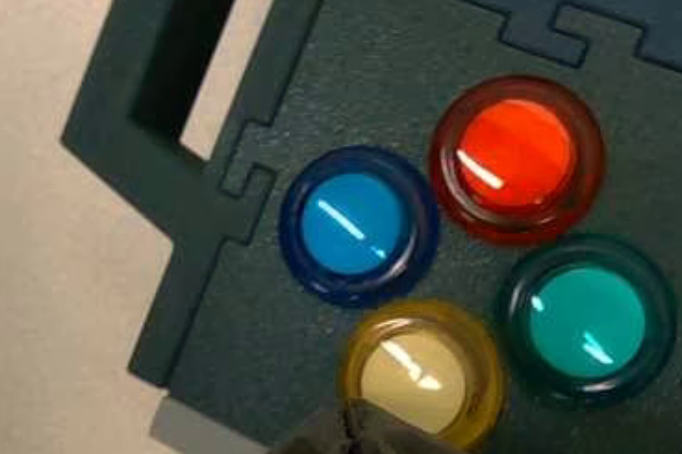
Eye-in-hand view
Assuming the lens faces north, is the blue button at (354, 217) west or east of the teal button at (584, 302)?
west

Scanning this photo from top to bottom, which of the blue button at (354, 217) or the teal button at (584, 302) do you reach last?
the teal button

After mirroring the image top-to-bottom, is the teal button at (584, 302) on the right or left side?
right

